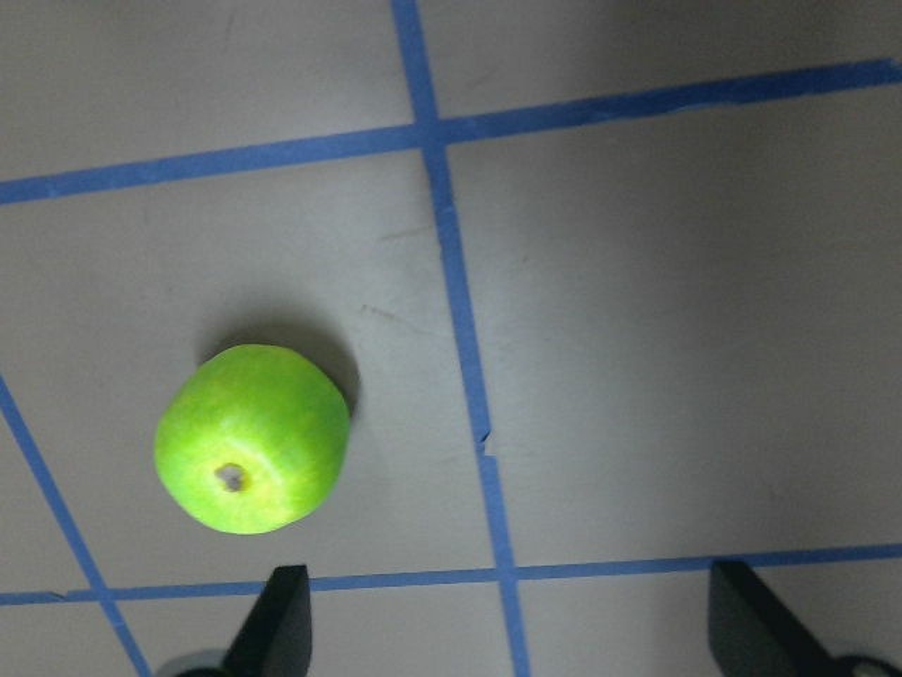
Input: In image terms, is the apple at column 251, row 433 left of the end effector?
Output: Yes.
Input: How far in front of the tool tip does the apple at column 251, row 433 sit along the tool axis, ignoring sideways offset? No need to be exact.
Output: 4 inches.
